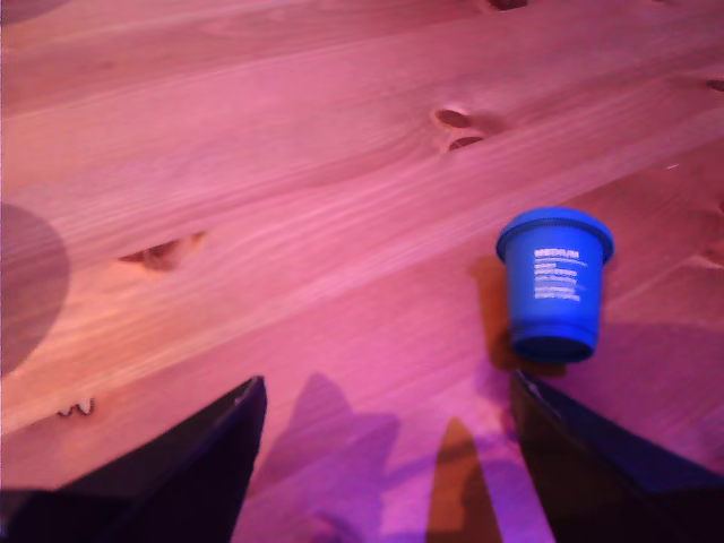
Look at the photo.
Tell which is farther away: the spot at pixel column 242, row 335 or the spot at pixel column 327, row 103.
spot at pixel column 327, row 103
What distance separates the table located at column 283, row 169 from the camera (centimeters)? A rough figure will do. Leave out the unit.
21
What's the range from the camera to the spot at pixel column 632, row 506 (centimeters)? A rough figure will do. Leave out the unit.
8
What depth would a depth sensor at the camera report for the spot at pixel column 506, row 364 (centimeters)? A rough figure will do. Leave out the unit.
16
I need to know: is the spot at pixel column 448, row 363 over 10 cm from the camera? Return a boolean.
True
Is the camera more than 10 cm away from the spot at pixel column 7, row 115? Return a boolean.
True
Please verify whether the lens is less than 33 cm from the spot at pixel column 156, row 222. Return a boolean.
True
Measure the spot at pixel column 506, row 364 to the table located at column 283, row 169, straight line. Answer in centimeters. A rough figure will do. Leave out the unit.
11
